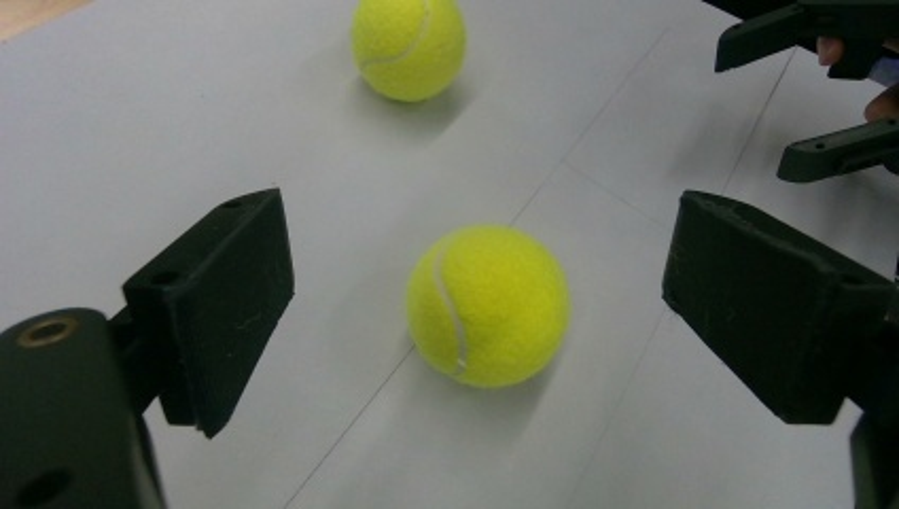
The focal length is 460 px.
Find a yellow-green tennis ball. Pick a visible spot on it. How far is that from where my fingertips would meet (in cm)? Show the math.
Where the fingertips would meet: at (469, 234), depth ≈ 10.8 cm
Yellow-green tennis ball: at (408, 30), depth ≈ 23.7 cm
Ahead = object depth - fingertip depth = 23.7 - 10.8 = 12.9 cm
Right of the fingertips ≈ -2.6 cm
Down from the fingertips ≈ -11.1 cm
Total distance = √(ahead² + right² + down²) = √(12.9² + (-2.6)² + (-11.1)²) = 17.2 cm
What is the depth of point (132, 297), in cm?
6.5
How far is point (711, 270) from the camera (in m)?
0.086
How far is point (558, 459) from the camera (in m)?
0.199
